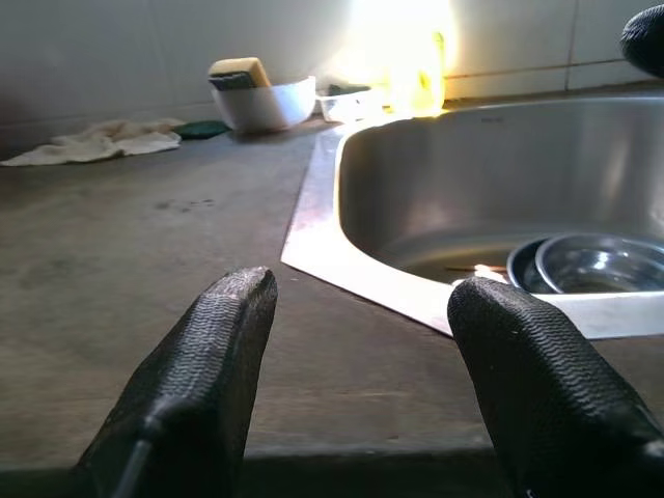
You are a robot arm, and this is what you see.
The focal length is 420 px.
Depth ordering question: the point at (435, 471) in front of the point at (543, 75) relative to the camera?
[a] Yes [b] No
-> [a]
How far is the point at (543, 75) located from the point at (242, 79)?
[a] 197 millimetres [b] 838 millimetres [c] 95 millimetres [d] 406 millimetres
-> [d]
What's the distance from my viewpoint to the point at (419, 244)?
[a] 581 millimetres [b] 2530 millimetres [c] 1212 millimetres [d] 5279 millimetres
-> [a]
Estimate how far from the lens the point at (185, 285) is.
[a] 105 millimetres [b] 195 millimetres
-> [b]
How far from the point at (213, 366) is the point at (185, 285)?
[a] 143 millimetres [b] 74 millimetres
-> [a]
